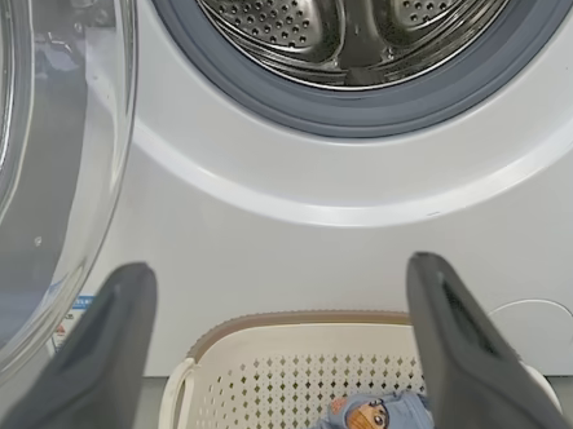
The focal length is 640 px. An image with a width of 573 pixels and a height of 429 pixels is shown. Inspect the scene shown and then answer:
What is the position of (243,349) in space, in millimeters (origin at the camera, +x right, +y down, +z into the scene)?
(-36, 115, 553)

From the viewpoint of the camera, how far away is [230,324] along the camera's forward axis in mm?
539

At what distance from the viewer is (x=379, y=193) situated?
0.53 metres

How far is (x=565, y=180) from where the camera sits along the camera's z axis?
50.1 cm

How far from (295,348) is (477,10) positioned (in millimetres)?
318

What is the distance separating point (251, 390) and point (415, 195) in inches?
8.80

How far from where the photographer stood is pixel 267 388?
1.900 feet

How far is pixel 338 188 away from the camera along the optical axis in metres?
0.52

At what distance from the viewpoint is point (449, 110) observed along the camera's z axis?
0.48 meters

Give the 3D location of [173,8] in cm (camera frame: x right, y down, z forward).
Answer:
(-7.7, -14.0, 42.9)

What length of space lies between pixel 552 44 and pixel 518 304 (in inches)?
9.49

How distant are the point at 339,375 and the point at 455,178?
203 mm

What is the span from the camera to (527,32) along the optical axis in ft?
1.47

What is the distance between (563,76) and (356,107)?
156 millimetres

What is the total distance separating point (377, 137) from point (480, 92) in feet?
0.28

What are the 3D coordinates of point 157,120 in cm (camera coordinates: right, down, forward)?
(-9.8, -7.0, 48.1)

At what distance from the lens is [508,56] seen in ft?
1.50

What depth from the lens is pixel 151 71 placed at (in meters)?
0.46
